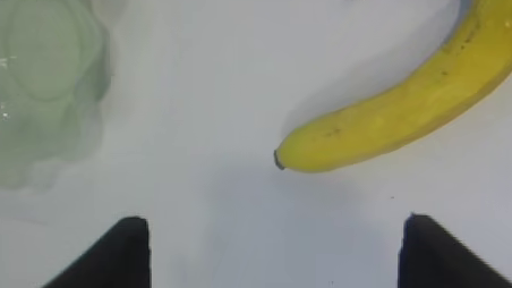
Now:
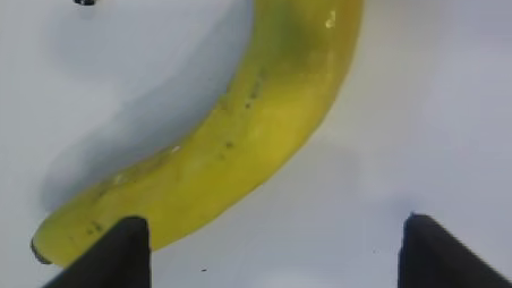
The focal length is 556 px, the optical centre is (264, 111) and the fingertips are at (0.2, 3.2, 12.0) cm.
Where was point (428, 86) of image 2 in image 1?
out of view
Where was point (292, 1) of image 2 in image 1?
out of view
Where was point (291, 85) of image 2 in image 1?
[495, 37]
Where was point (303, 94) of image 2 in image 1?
[500, 47]
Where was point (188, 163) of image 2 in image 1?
[413, 86]
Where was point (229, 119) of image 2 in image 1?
[447, 56]
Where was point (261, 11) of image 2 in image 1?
out of view
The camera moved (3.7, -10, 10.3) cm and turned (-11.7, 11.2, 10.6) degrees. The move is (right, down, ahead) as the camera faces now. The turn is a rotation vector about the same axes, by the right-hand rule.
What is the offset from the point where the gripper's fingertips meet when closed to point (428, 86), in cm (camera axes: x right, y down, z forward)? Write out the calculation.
Same point in image 1: out of view, so can't triangulate
Depth by eye ≈ 19.9 cm
Right of the camera = (x - centre x) * depth / focal length = (428 - 264) * 19.9 / 556 = 5.9 cm
Down from the camera = (y - centre y) * depth / focal length = (86 - 111) * 19.9 / 556 = -0.9 cm
Offset = (right, down, depth) - fingertips = (5.9, -0.9, 19.9) - (0.2, 3.2, 12.0) = (5.7, -4.1, 7.9) cm
Is that point where the fingertips would close? no
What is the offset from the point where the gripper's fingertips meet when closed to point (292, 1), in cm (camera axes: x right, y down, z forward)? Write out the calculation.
Same point in image 1: out of view, so can't triangulate
Depth by eye ≈ 16.4 cm
Right of the camera = (x - centre x) * depth / focal length = (292 - 264) * 16.4 / 556 = 0.8 cm
Down from the camera = (y - centre y) * depth / focal length = (1 - 111) * 16.4 / 556 = -3.2 cm
Offset = (right, down, depth) - fingertips = (0.8, -3.2, 16.4) - (0.2, 3.2, 12.0) = (0.6, -6.4, 4.4) cm
Is that point where the fingertips would close? no
